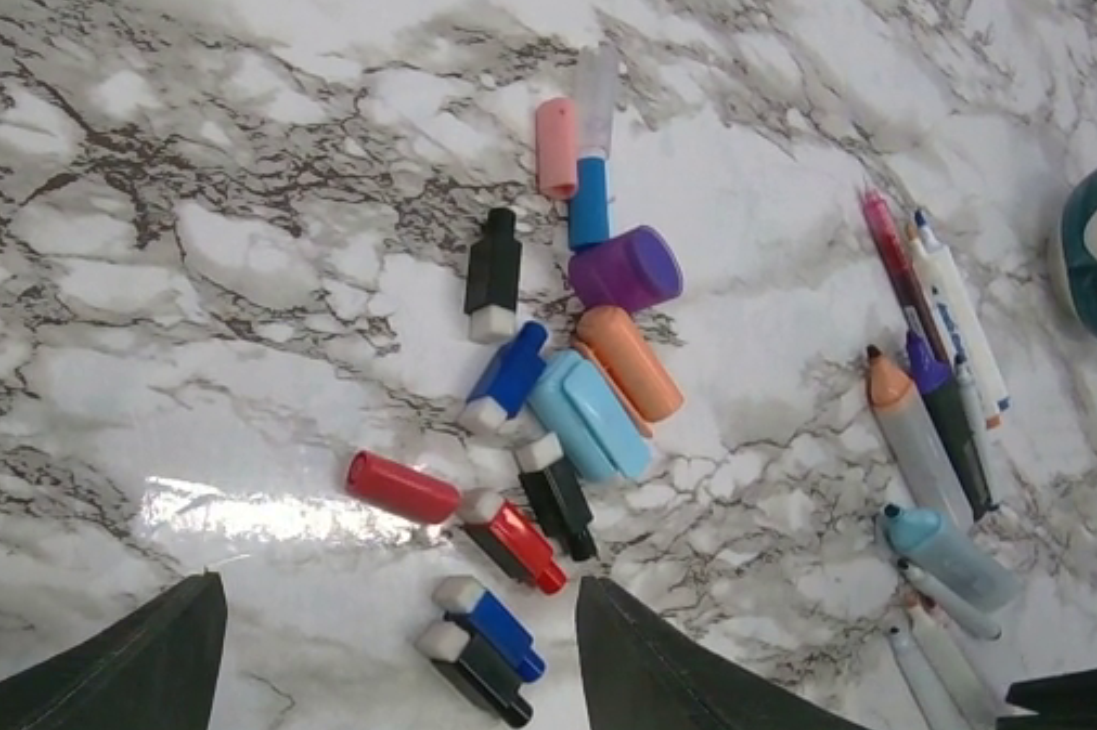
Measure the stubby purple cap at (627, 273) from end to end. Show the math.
True size ≈ 3.3 cm
Opposite edges: (576, 296), (672, 255)
Size in pixels = √((672 − 576)² + (296 − 255)²) = 104 px
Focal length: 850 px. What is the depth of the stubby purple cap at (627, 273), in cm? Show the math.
Depth = focal length × true size / size in pixels = 850 × 3.3 / 104 = 27.0 cm
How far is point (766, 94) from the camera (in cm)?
35.7
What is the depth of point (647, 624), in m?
0.12
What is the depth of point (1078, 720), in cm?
34.2
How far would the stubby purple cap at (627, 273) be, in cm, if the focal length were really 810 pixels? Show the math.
Depth = focal length × true size / size in pixels = 810 × 3.3 / 104 = 25.7 cm
